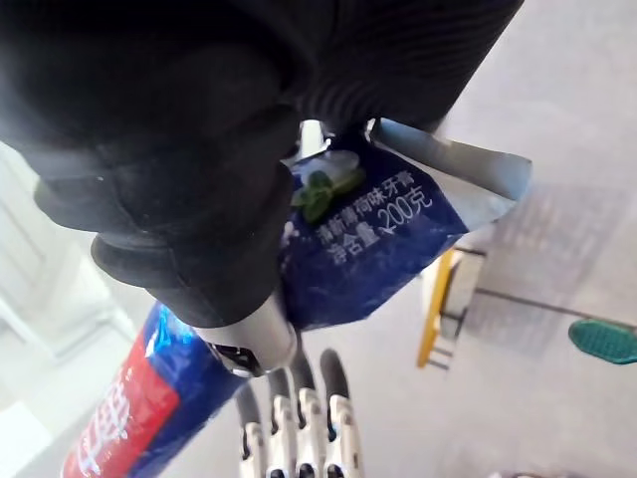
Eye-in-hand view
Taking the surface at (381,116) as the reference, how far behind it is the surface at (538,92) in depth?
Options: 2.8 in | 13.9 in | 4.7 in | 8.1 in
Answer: 8.1 in
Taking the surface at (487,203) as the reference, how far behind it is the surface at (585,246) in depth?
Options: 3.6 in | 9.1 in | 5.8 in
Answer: 9.1 in
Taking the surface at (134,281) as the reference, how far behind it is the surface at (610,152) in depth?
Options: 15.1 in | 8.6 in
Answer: 8.6 in
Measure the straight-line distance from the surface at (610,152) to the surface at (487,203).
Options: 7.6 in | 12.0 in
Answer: 12.0 in
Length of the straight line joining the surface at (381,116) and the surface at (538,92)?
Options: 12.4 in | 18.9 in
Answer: 12.4 in
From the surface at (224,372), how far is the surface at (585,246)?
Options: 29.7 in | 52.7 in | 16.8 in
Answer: 16.8 in
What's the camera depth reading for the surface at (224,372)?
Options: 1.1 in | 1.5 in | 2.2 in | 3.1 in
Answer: 3.1 in
